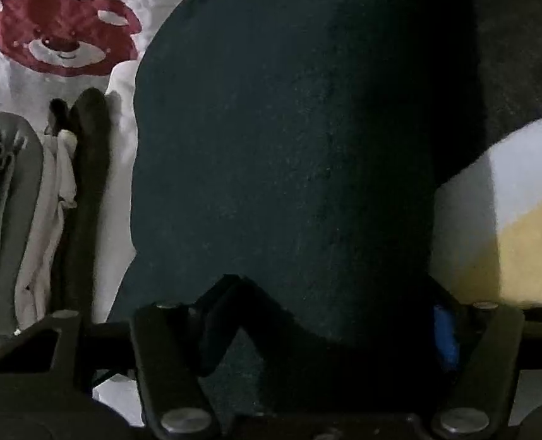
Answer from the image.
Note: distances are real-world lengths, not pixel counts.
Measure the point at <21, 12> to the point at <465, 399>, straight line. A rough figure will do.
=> 592mm
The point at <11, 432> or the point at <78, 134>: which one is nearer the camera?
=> the point at <11, 432>
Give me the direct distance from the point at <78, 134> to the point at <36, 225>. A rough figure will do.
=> 124mm
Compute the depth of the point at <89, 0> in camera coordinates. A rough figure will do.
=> 462mm
